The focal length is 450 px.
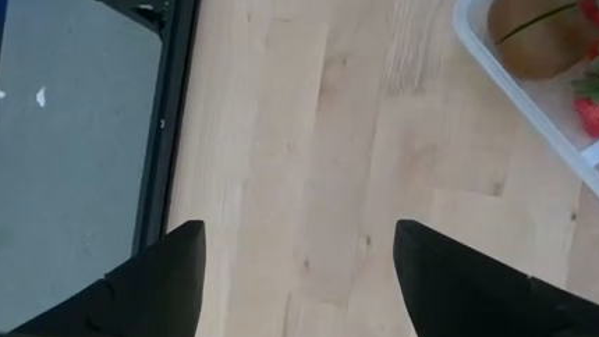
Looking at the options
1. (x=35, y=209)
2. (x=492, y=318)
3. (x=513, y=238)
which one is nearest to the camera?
(x=492, y=318)

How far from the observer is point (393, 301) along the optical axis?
0.341 metres

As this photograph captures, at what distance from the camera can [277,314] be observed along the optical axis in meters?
0.358

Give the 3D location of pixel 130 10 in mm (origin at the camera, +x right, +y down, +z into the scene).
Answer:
(-314, -293, 807)

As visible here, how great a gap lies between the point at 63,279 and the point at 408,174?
1328 mm

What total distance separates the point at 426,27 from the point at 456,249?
0.285 meters

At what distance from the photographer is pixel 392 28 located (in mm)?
344

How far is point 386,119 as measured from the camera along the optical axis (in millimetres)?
344

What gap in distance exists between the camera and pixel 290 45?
1.177 feet

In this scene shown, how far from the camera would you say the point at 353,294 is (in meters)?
0.347

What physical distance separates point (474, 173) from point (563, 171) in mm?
56

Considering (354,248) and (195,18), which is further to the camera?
(195,18)

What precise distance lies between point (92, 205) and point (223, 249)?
1.100m

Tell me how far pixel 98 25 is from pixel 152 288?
4.736ft

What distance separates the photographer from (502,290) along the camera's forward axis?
7.2 cm

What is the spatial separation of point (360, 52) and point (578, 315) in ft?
0.996

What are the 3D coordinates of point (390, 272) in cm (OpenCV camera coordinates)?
(6.7, 7.7, 34.2)

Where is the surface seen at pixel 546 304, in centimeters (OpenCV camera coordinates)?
(3.6, 2.0, 6.8)

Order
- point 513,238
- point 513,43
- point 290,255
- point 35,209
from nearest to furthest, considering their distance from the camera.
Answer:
1. point 513,43
2. point 513,238
3. point 290,255
4. point 35,209

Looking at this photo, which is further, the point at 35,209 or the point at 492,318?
the point at 35,209

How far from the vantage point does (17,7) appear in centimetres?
136.9

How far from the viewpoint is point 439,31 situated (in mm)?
338

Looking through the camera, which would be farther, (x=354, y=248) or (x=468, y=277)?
(x=354, y=248)
